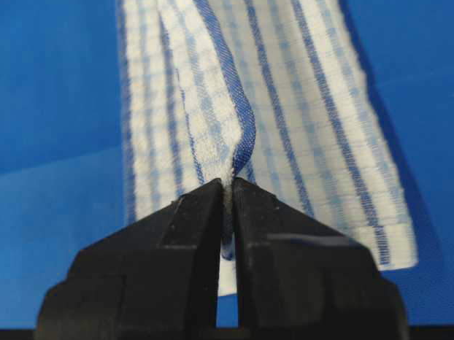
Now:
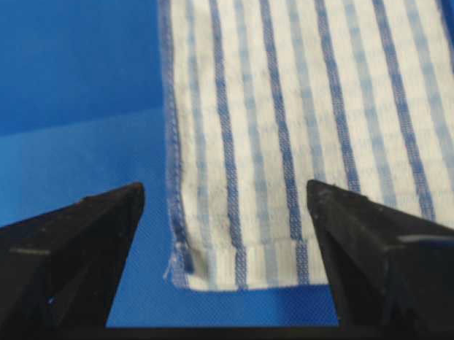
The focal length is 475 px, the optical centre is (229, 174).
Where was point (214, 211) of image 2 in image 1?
hidden
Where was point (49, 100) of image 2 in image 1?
[18, 142]
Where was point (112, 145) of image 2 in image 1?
[74, 178]
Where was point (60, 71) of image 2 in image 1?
[29, 117]
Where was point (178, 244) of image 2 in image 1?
hidden
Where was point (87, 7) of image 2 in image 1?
[53, 60]
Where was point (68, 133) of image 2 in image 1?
[35, 170]
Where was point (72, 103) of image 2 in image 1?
[39, 144]
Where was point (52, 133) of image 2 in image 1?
[21, 171]
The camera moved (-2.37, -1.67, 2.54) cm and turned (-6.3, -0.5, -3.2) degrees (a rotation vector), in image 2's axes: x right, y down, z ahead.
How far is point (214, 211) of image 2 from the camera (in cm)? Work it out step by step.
In image 1: hidden, so can't triangulate
Estimated depth ≈ 21.0 cm
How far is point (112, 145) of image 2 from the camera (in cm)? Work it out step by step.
In image 1: (74, 178)
Lens distortion: small
Corrected for the turn = (74, 178) rotated by (6.3, 0.5, 3.2) degrees = (79, 117)
Shift in x = 79 - 112 = -33 px
Pixels from centre = 79 - 229 = -150 px
Depth = (focal length × move right - pixels from centre × move ahead) / shift = (475 × (-2.37) - (-150) × 2.54) / (-33) = (-1125.75 - (-381)) / (-33) = -744.75 / (-33) = 22.6 cm
